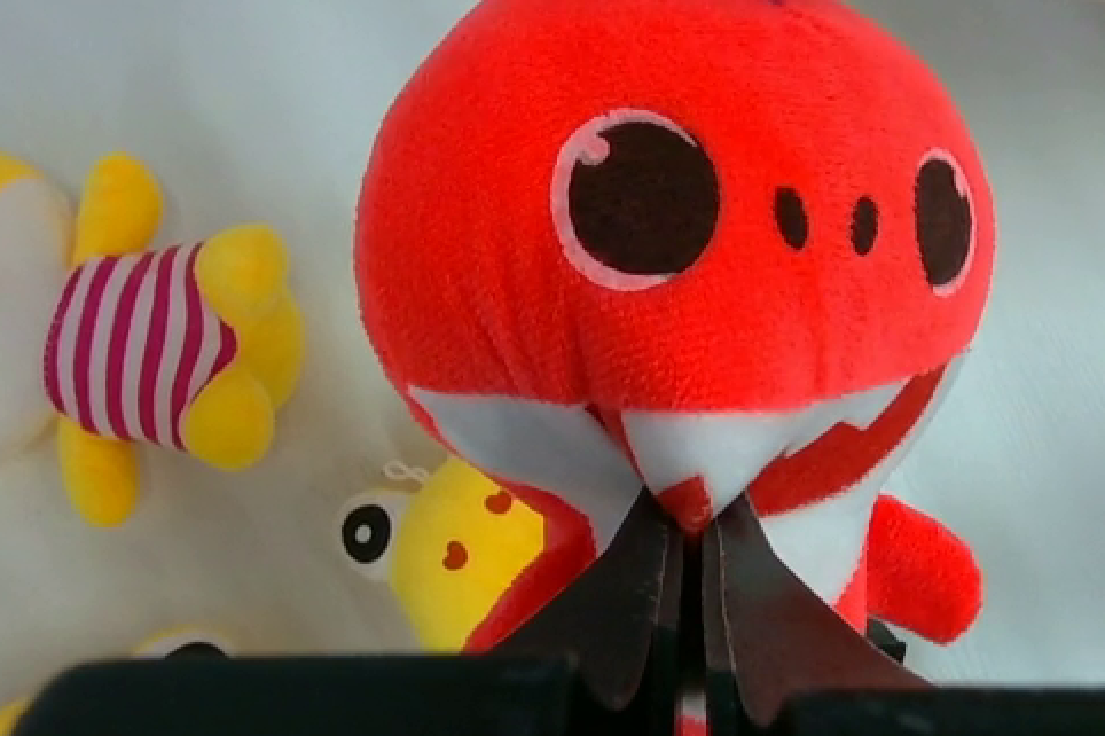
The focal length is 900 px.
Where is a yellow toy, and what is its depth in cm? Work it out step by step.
Location: (88, 333)
Endpoints: (122, 154), (122, 519)
Span in the image = 519 - 154 = 365 px
Physical span: about 14.6 cm
Distance = focal length * physical span / span in the image = 900 * 14.6 / 365 = 36.0 cm
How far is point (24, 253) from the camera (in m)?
0.331
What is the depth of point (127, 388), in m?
0.343
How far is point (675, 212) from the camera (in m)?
0.117
